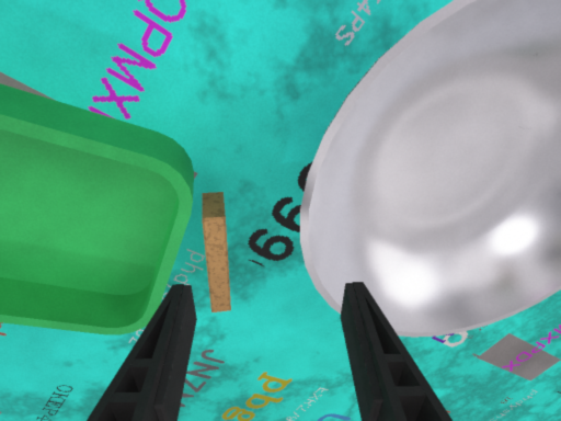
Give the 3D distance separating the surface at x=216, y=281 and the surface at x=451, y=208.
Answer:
12 cm
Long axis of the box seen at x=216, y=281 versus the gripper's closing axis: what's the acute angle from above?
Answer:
89 degrees
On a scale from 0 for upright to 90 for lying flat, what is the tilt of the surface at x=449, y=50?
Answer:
53 degrees
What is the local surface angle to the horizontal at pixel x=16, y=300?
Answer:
90 degrees
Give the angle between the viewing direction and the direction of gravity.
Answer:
34 degrees
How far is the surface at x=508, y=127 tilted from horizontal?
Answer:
0 degrees
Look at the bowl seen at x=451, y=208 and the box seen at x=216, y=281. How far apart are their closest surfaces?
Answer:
3 cm
